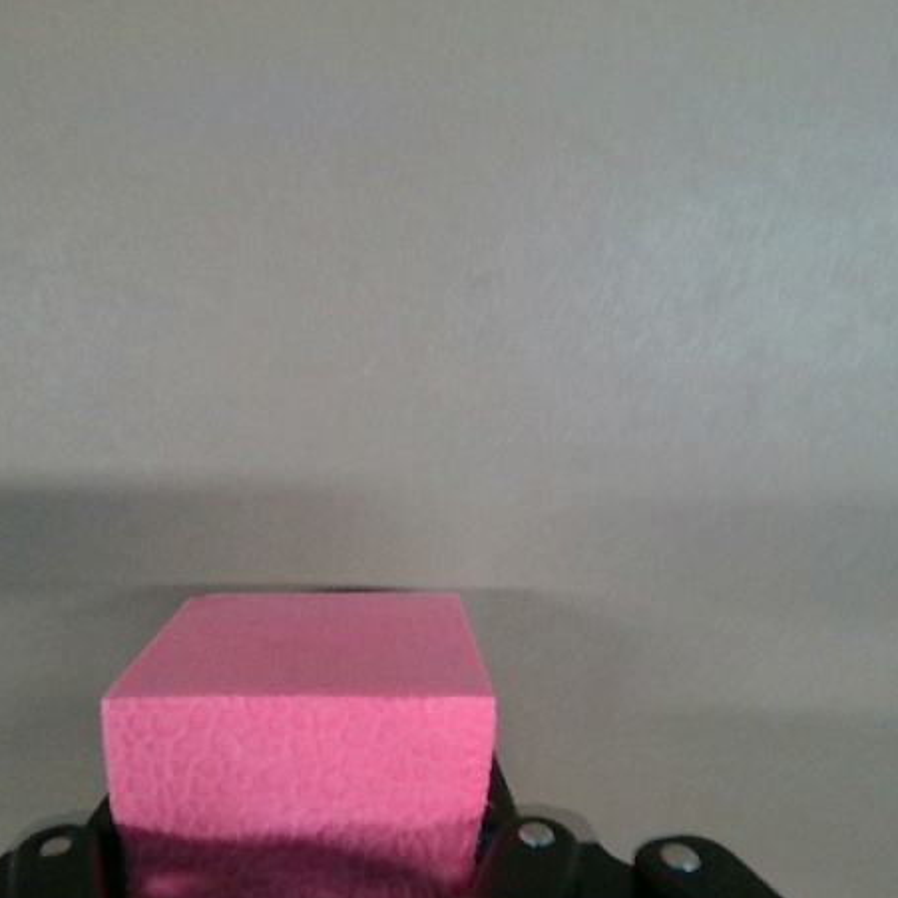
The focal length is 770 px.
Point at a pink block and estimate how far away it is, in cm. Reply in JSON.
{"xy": [299, 737], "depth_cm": 11.5}
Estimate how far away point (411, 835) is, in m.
0.12
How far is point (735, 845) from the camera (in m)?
0.20
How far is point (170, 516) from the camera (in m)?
0.20
